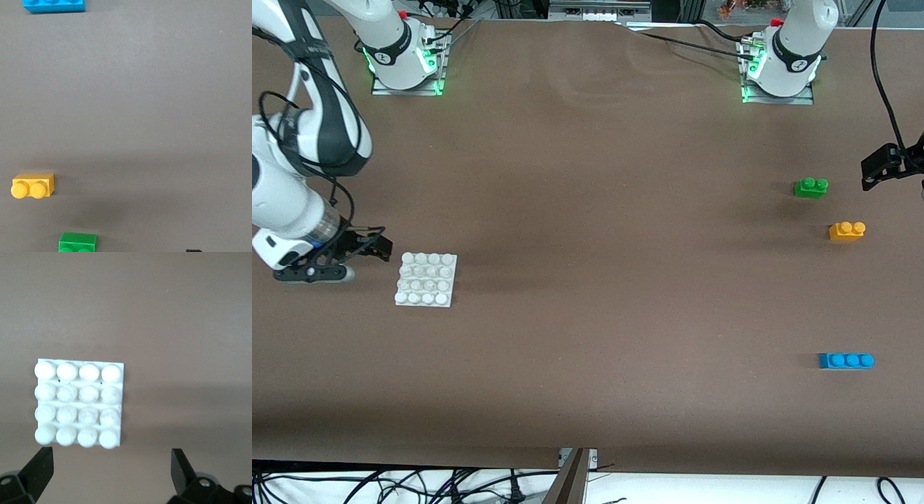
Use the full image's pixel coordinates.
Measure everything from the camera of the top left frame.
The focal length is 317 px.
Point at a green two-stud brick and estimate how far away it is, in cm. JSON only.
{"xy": [77, 248], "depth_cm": 53.7}
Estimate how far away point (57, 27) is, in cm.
52.8
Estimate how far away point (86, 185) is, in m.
0.566
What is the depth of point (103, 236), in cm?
57.9
